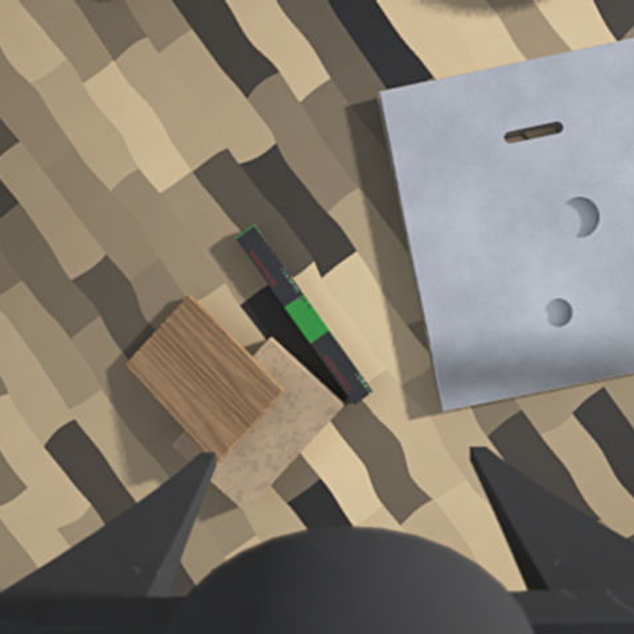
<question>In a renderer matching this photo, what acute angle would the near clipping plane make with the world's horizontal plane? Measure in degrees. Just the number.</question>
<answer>2</answer>
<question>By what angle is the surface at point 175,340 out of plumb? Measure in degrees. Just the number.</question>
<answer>76</answer>
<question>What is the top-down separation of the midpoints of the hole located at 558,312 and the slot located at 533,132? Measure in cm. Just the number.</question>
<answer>9</answer>
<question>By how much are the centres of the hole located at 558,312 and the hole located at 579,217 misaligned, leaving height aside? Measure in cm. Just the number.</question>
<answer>5</answer>
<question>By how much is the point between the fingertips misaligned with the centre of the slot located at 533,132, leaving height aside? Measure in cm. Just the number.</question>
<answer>16</answer>
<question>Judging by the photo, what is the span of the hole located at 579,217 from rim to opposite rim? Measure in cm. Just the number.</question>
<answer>2</answer>
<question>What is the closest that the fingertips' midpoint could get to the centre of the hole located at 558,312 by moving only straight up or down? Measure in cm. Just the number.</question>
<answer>12</answer>
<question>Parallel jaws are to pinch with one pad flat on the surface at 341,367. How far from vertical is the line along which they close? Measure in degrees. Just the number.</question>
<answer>0</answer>
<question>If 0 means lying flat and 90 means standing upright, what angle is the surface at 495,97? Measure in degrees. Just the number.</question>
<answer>0</answer>
